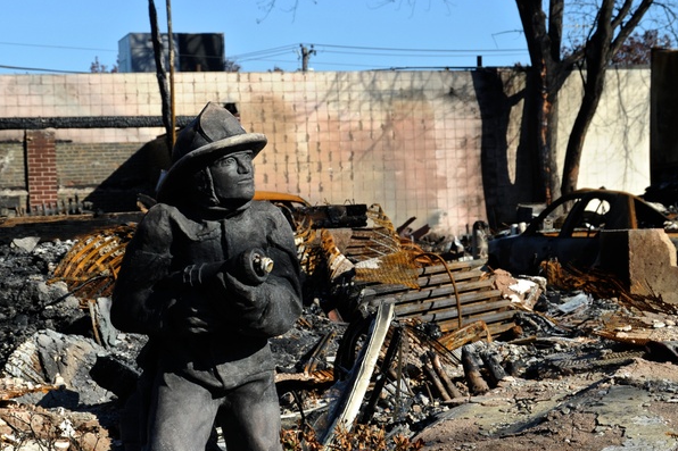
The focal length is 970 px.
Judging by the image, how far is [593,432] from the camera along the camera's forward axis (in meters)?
4.80

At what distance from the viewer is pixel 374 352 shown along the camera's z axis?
17.8 ft

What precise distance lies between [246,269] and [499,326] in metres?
5.90

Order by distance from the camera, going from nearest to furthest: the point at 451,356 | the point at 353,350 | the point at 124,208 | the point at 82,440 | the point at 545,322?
the point at 82,440, the point at 353,350, the point at 451,356, the point at 545,322, the point at 124,208

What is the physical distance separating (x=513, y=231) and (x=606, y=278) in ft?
13.5

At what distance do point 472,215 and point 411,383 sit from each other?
12.9 meters

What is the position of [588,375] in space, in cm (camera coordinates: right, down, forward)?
(165, 100, 651)

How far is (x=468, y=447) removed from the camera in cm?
490

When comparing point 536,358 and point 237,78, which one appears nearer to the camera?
point 536,358

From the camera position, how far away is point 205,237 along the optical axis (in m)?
3.65

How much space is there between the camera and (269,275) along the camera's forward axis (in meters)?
3.68

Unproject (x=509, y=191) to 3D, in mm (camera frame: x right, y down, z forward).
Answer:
(3416, -682, 19775)

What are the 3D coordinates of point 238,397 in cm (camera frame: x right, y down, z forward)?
(-38, 65, 365)

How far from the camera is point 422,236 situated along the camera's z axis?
52.2 feet

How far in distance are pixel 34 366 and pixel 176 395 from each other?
4.08 metres

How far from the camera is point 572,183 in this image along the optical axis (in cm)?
1902

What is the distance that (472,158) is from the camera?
19550 mm

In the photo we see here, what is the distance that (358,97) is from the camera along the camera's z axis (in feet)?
61.7

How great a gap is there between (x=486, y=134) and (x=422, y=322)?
11.6m

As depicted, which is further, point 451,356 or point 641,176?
point 641,176

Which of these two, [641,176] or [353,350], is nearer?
[353,350]

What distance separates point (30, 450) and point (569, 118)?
17.2 m

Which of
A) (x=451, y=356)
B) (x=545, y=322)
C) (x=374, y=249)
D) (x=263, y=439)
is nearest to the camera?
(x=263, y=439)
